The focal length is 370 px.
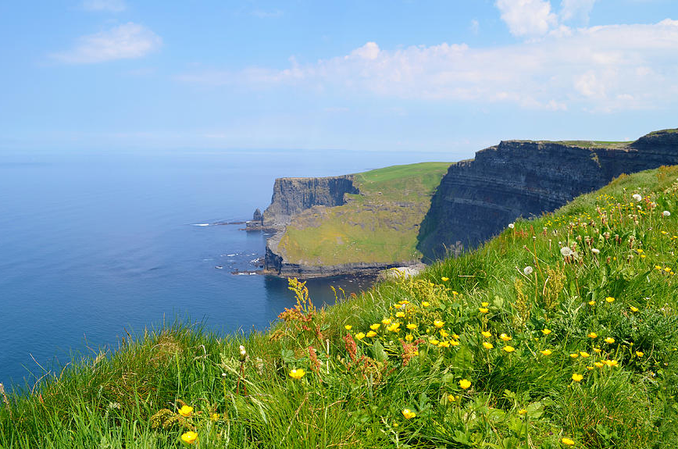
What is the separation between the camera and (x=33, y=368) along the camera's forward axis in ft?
162

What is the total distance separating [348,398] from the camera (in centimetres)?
318

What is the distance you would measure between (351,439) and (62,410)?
8.18 ft

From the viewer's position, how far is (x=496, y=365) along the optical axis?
332 cm

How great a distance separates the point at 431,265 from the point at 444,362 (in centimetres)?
423

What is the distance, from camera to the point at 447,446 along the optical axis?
2854 mm

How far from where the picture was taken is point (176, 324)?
16.5 feet

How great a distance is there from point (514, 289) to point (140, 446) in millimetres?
4555

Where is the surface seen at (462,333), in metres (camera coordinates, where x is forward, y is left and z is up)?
(3.88, -1.29, -1.15)

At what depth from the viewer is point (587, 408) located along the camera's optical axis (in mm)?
2895

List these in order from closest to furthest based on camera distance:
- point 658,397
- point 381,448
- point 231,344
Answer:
point 381,448, point 658,397, point 231,344

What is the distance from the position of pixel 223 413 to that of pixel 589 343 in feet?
12.2

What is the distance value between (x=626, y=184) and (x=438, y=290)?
57.7 feet

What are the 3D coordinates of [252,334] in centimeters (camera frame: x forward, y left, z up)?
(513, 120, -153)

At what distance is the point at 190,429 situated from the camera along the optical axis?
2626 mm

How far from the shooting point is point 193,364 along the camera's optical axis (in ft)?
12.3

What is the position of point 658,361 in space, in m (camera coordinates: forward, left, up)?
(3.61, -3.09, -1.32)

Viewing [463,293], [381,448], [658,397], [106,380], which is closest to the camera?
[381,448]

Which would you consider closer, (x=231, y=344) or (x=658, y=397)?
(x=658, y=397)

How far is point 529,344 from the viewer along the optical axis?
3589 millimetres

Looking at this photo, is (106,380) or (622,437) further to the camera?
(106,380)

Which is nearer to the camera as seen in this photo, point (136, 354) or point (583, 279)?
point (136, 354)

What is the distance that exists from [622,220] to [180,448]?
868 centimetres
